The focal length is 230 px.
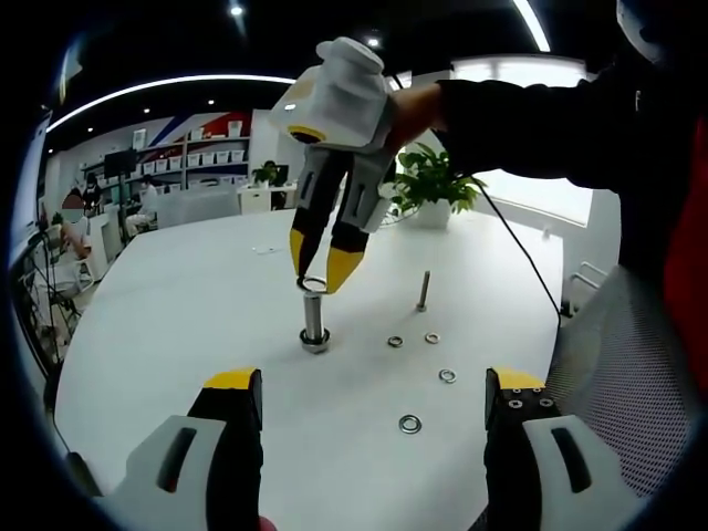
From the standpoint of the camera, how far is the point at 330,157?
7.38 inches

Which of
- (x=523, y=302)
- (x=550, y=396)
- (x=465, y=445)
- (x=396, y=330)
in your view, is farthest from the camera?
(x=523, y=302)

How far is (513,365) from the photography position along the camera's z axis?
234 mm

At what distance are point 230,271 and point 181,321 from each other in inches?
7.10

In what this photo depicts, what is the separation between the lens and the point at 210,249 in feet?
1.727

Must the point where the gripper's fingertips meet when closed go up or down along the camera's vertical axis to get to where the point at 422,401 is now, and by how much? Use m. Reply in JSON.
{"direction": "down", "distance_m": 0.065}

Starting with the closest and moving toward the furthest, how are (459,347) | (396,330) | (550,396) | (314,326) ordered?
(550,396) < (314,326) < (459,347) < (396,330)

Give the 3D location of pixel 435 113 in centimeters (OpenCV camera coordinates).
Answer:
(6.2, -14.7, 17.8)

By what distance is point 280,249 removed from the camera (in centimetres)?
56.2

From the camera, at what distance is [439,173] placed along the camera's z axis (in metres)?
0.860

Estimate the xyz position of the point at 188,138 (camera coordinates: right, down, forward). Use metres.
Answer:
(-3.795, -2.770, 3.238)

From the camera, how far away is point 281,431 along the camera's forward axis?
148 millimetres

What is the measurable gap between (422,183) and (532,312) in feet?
2.215

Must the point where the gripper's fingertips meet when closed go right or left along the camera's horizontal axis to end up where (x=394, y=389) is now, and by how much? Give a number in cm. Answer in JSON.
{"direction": "right", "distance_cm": 2.1}

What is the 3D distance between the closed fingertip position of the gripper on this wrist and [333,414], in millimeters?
95

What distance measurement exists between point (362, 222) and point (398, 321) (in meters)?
0.179

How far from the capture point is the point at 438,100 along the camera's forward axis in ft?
0.565

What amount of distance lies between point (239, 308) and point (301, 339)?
0.439 ft

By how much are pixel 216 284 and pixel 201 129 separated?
5.381 meters

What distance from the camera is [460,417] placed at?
173 millimetres

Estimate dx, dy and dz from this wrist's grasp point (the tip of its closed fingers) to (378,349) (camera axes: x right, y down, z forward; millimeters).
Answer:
(8, 33, 146)

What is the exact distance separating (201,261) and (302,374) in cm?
41.5

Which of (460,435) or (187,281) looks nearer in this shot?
(460,435)

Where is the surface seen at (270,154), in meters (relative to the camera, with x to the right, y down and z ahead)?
(-2.284, -2.695, 4.622)

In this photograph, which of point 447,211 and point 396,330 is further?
point 447,211

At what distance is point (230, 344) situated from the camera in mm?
233

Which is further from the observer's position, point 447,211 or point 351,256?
point 447,211
